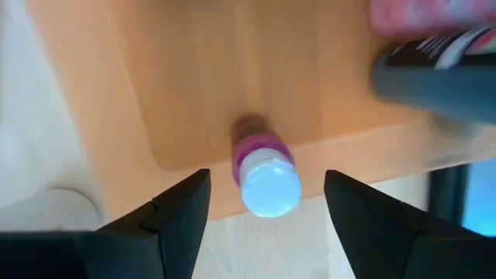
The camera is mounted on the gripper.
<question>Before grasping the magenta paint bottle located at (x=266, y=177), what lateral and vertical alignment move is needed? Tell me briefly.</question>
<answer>2 mm left and 2 mm up, then it's aligned.</answer>
